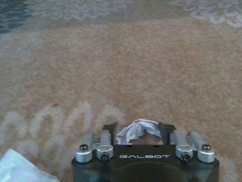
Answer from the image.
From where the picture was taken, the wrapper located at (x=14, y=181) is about 0.160 m away.
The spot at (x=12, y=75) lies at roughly 0.318 m from the camera.
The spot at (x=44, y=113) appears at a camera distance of 0.257 m.
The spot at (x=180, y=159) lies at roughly 0.122 m from the camera.
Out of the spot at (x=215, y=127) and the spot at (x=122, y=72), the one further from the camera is the spot at (x=122, y=72).
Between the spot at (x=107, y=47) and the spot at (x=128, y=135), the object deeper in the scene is the spot at (x=107, y=47).
